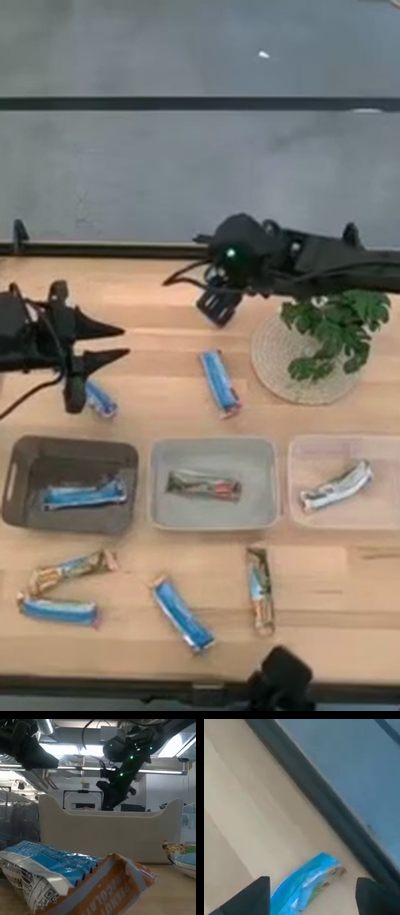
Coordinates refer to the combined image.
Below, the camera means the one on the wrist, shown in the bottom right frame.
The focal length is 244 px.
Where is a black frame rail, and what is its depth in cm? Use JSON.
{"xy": [352, 836], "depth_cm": 25.1}
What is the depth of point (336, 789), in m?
0.252
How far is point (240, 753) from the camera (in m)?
0.264
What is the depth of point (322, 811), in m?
0.259
